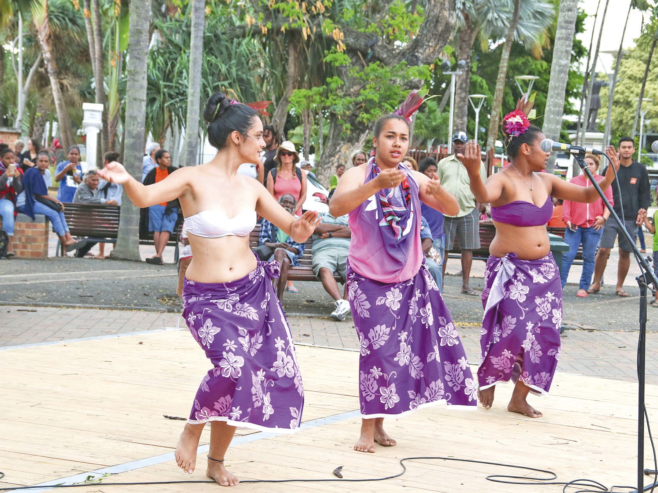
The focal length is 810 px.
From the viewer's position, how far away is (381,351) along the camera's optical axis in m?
4.57

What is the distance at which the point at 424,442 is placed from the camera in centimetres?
475

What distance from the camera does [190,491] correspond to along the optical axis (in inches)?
146

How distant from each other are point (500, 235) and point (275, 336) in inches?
93.3

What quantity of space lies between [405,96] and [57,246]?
27.2ft

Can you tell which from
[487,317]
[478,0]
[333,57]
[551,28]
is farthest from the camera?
[551,28]

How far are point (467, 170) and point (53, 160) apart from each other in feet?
90.3

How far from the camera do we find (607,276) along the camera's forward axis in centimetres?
1647

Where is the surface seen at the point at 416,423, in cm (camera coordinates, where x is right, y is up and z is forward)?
(57, -114, 523)

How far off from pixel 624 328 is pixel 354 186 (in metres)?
6.16

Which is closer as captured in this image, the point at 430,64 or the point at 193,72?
the point at 193,72

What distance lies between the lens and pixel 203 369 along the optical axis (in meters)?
6.39

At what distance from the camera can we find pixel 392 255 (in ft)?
15.0

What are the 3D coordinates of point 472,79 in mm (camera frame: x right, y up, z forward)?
(7179, 8374, 40591)

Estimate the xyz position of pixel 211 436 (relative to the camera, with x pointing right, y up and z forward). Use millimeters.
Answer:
(-562, -910, 3900)

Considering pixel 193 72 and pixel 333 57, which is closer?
pixel 193 72

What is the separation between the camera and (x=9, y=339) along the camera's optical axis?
7328 millimetres

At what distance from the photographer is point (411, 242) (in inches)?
184

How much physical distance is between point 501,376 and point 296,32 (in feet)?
59.8

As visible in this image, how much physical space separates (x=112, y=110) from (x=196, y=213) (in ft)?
76.7

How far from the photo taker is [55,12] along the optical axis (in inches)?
1287

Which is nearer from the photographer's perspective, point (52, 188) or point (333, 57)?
point (333, 57)

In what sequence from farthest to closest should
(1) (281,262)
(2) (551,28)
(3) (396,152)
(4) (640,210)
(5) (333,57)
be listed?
(2) (551,28) → (5) (333,57) → (4) (640,210) → (1) (281,262) → (3) (396,152)
